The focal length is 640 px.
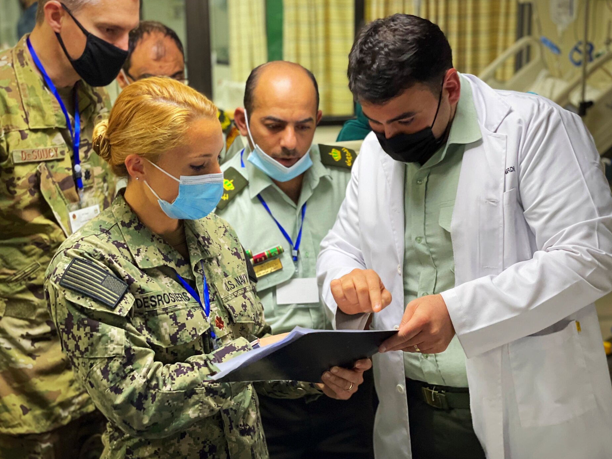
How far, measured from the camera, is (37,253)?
193cm

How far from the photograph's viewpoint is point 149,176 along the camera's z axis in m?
1.36

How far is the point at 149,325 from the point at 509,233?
2.63 feet

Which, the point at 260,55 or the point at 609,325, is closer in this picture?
the point at 609,325

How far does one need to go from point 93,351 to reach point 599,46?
4541 millimetres

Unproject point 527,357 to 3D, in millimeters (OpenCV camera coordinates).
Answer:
(497, 289, 1440)

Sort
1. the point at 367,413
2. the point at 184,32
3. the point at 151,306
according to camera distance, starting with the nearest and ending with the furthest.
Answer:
the point at 151,306
the point at 367,413
the point at 184,32

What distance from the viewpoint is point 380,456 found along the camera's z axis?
5.51 feet

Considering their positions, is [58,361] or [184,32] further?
[184,32]

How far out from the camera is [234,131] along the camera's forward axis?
2.71 metres

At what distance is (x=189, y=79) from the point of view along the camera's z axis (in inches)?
163

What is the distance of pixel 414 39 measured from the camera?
54.6 inches

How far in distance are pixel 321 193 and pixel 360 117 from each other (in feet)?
1.71

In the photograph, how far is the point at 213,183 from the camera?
4.62 ft

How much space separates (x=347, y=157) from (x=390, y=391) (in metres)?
0.80

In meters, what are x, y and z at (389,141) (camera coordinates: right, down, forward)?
(0.19, -0.21, 1.49)

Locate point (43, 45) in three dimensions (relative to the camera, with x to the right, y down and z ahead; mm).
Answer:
(-808, -566, 1965)

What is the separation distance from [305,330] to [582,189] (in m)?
0.67

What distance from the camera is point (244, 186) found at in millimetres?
2004

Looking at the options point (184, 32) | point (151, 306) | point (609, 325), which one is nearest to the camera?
point (151, 306)

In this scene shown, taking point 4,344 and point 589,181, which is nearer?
point 589,181

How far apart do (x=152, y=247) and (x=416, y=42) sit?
2.36 feet

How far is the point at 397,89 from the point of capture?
1.40 meters
